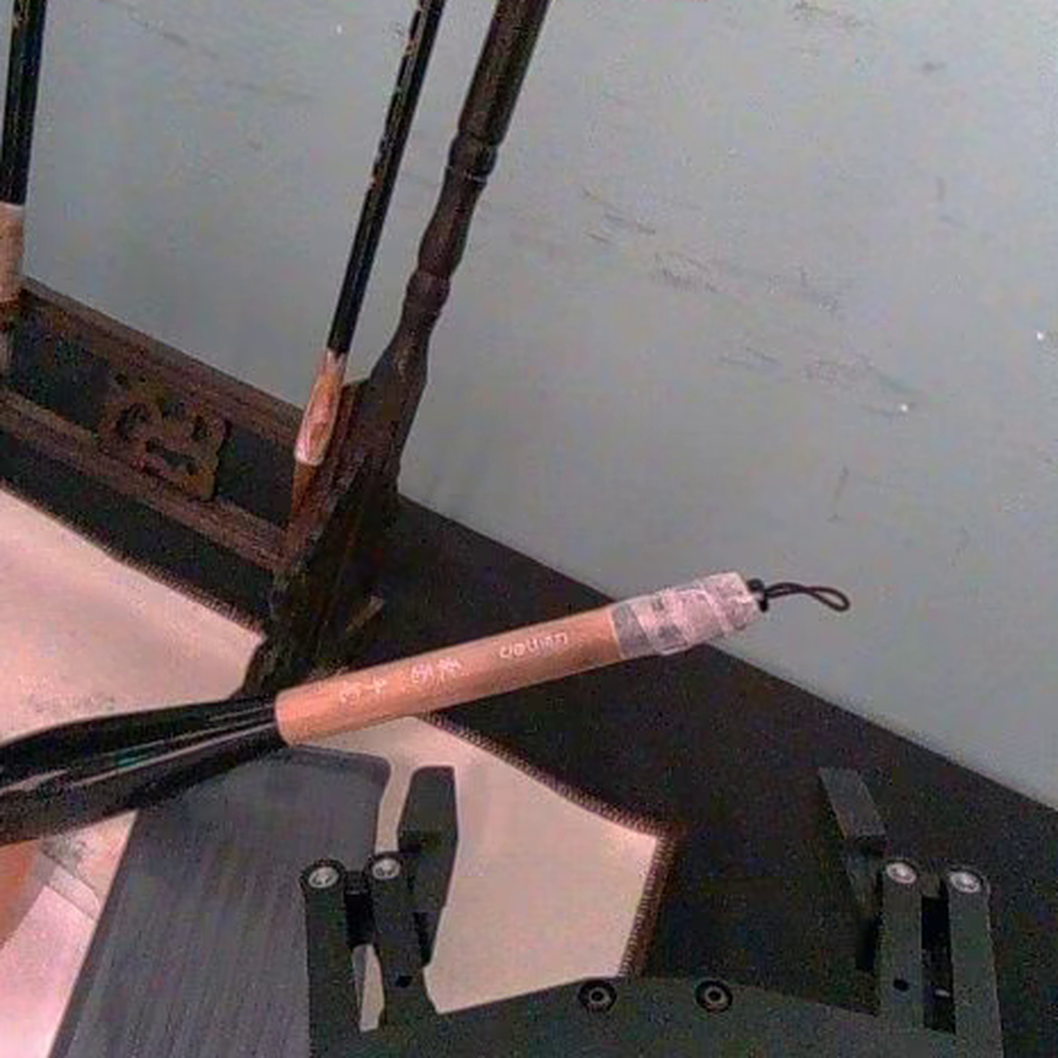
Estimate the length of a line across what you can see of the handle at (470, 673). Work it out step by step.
True size ≈ 11.6 cm
Endpoints: (277, 725), (754, 598)
Size in pixels = √((754 − 277)² + (725 − 598)²) = 494 px
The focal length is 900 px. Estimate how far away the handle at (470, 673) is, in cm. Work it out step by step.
Depth = focal length × true size ÷ size in pixels = 900 × 11.6 ÷ 494 = 21.1 cm
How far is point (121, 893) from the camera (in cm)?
22.1
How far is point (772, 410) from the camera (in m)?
0.433
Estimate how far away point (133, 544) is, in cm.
37.4
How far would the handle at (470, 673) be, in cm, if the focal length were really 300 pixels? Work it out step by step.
Depth = focal length × true size ÷ size in pixels = 300 × 11.6 ÷ 494 = 7.0 cm
